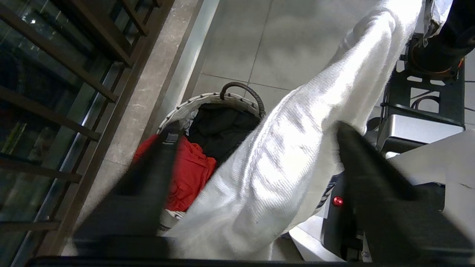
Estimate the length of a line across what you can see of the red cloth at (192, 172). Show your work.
Real span ≈ 18.0 cm
Endpoints: (183, 211), (199, 146)
Span in the image = √((199 − 183)² + (211 − 146)²) = 67 px
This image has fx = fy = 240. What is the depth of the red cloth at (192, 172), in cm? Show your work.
Depth = focal length × real span / span in the image = 240 × 18.0 / 67 = 64.5 cm
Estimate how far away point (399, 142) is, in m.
0.502
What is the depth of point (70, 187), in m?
0.703
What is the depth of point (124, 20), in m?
0.767
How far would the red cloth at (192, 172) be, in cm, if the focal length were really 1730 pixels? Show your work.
Depth = focal length × real span / span in the image = 1730 × 18.0 / 67 = 464.8 cm
